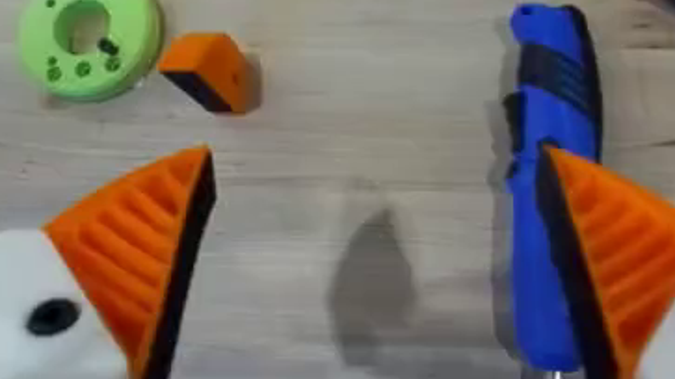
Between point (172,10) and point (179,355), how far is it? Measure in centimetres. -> I get 22.0 centimetres.
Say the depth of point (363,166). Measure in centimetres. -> Roughly 41.7 centimetres from the viewpoint.
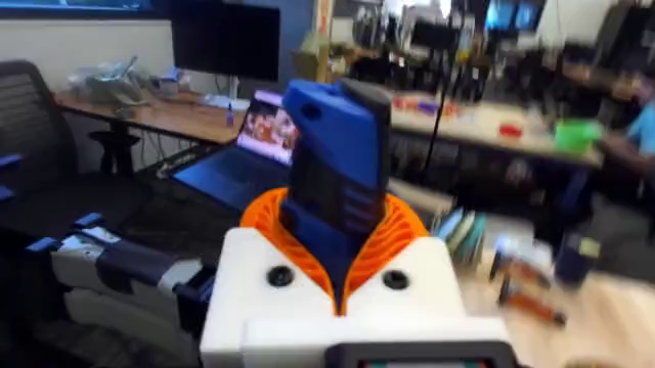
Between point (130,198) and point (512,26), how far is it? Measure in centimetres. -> I get 529.9 centimetres.
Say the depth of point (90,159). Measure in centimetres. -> Roughly 205.6 centimetres from the viewpoint.
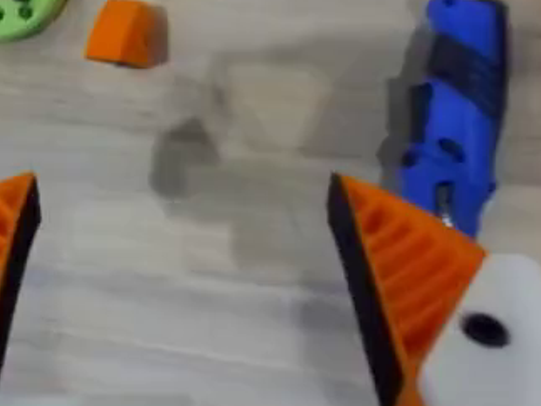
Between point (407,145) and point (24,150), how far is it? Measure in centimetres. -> I get 25.3 centimetres.
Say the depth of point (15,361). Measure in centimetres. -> Roughly 42.5 centimetres from the viewpoint.
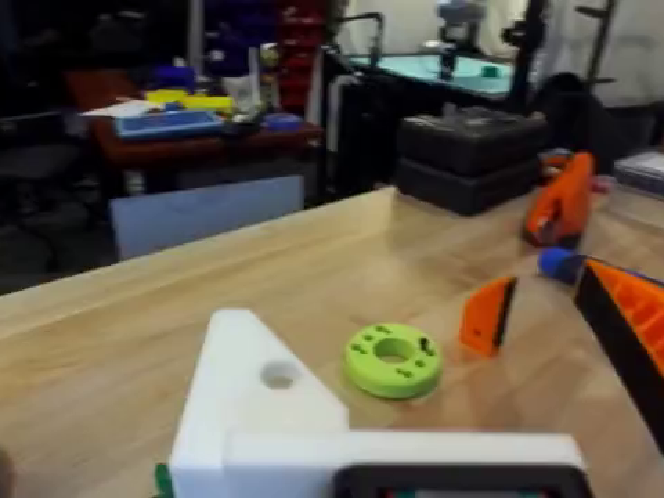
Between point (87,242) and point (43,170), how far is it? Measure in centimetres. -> I get 49.1 centimetres.
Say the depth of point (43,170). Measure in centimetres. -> Roughly 218.7 centimetres from the viewpoint.
